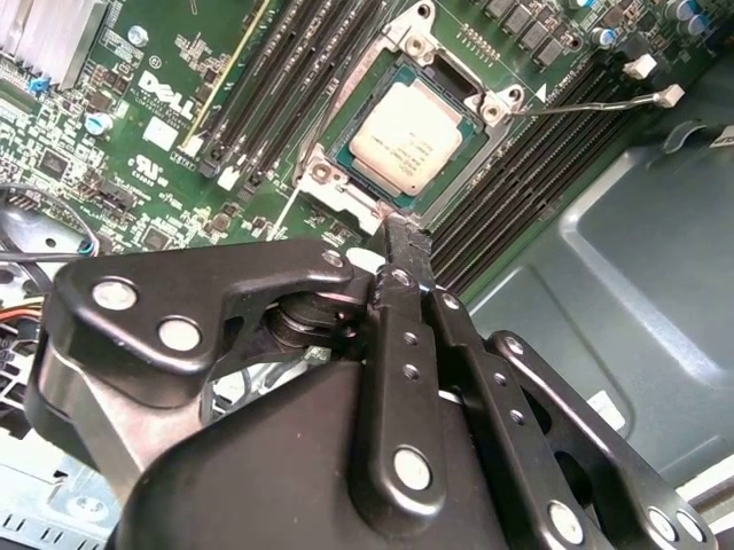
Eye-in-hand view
Find the distance between the surface at (460, 59) and the surface at (137, 450). In centimetres, please. Roughly is fine.
20 centimetres.
The surface at (460, 59) is how far from the camera? In centimetres, please. Roughly is fine.
20 centimetres.
Camera-wise, the surface at (530, 523) or the surface at (593, 48), which is closer?
The surface at (530, 523).
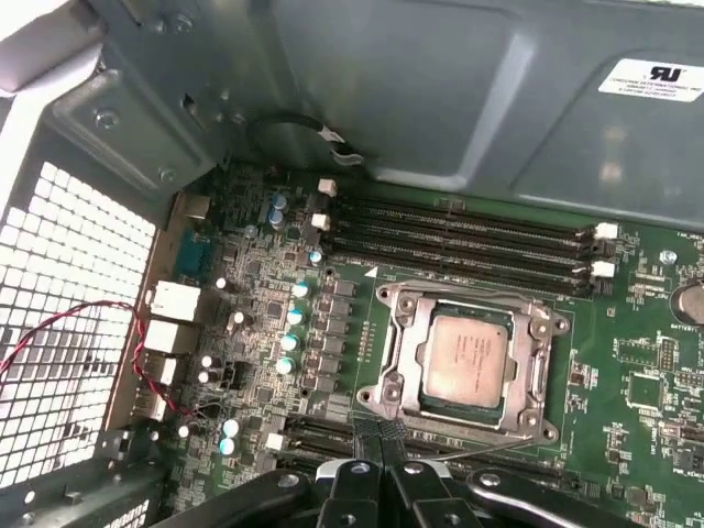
Find the distance between the surface at (450, 369) and the surface at (532, 386). In centimetres, please. Roughly is fine.
4 centimetres.
The surface at (532, 386) is how far from the camera? In centimetres, please. Roughly is fine.
22 centimetres.
Camera-wise, the surface at (391, 92) or the surface at (540, 403), which is closer?
The surface at (391, 92).
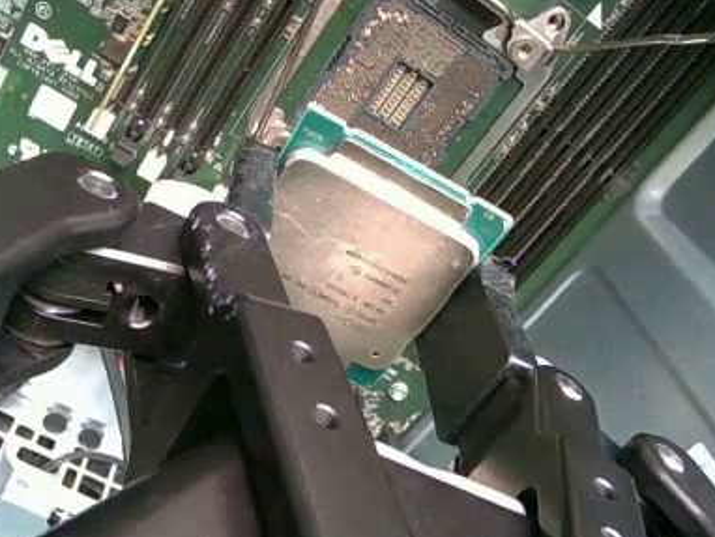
Find the distance between the surface at (502, 58) and the surface at (491, 158). In centimetres, please. Roughly is fine.
4 centimetres.
The surface at (671, 45) is how far from the camera? In centimetres, please. Roughly is fine.
25 centimetres.
Camera-wise, the surface at (491, 158) or the surface at (392, 264), which is closer?
The surface at (392, 264).
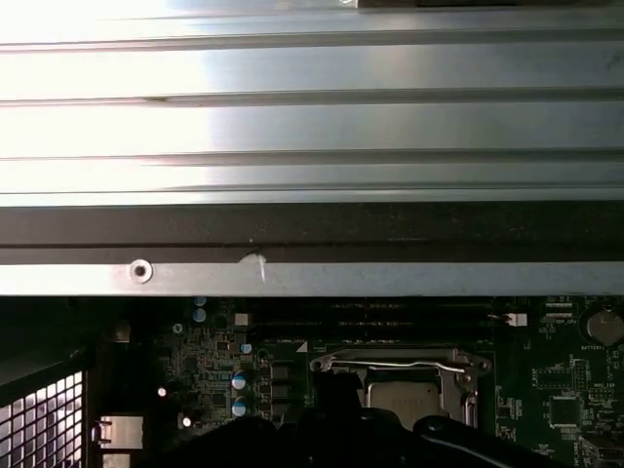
Find the distance between the surface at (524, 338) and the surface at (346, 334). In centimetres, please. Roughly is fine.
10 centimetres.
The surface at (605, 299) is how far from the camera? In centimetres, please. Roughly is fine.
22 centimetres.
Camera-wise, the surface at (254, 294) or the surface at (524, 338), which is closer?
The surface at (254, 294).
